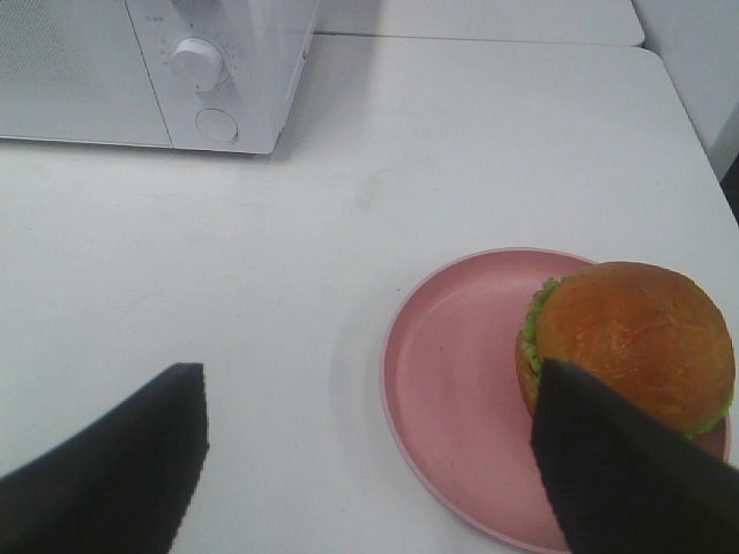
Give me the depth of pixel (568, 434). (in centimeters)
10.4 centimeters

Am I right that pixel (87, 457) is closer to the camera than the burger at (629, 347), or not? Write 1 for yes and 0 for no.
1

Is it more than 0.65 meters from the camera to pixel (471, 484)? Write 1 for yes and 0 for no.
0

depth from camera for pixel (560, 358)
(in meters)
0.314 meters

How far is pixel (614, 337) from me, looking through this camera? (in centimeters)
29.4 centimeters

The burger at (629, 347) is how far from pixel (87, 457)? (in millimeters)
268 millimeters

